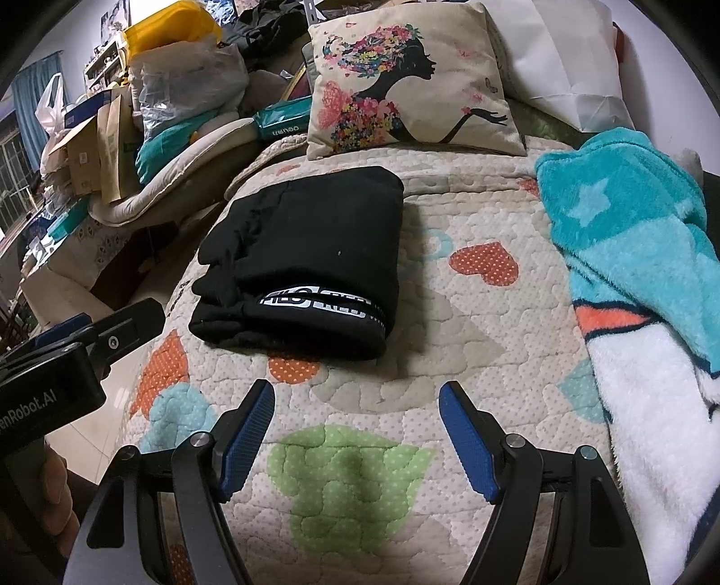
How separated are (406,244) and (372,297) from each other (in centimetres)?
12.0

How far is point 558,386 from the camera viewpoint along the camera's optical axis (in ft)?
0.470

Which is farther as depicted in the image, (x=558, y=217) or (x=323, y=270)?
(x=558, y=217)

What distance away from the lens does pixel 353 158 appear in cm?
40.5

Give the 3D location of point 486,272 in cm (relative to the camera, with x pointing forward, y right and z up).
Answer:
(22.0, 11.3, 3.3)

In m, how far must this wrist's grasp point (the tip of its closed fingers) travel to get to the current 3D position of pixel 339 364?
0.059

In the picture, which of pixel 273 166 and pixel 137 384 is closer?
pixel 137 384

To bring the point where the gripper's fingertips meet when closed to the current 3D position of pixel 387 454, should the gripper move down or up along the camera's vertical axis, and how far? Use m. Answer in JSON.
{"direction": "down", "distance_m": 0.046}

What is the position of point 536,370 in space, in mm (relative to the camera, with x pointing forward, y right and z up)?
(155, 123, -41)

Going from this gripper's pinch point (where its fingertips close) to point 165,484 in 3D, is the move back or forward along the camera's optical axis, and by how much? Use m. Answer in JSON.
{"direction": "back", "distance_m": 0.071}

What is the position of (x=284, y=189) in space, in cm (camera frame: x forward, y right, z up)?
(25.2, -7.2, 12.1)

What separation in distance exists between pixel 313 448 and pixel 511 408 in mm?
124

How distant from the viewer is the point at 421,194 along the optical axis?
0.303 m

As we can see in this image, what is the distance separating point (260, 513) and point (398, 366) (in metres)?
0.131

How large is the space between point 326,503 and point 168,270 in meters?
1.213

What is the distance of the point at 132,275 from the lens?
91.2cm

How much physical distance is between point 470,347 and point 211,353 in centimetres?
20.3

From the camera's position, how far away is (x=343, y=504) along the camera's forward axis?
0.124 meters

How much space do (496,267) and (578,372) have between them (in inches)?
4.57

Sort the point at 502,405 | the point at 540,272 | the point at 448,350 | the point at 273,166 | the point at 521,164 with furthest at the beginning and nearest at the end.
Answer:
1. the point at 273,166
2. the point at 521,164
3. the point at 540,272
4. the point at 448,350
5. the point at 502,405

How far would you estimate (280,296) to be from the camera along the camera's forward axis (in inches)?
6.75

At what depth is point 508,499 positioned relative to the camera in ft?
0.162

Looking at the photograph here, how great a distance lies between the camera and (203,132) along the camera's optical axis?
0.526m

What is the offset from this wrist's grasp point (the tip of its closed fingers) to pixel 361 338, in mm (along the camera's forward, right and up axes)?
(27, 2, 20)

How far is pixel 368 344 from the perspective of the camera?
160 millimetres

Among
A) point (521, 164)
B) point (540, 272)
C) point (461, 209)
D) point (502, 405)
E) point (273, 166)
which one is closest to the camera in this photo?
point (502, 405)

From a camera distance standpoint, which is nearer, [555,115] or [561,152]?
[561,152]
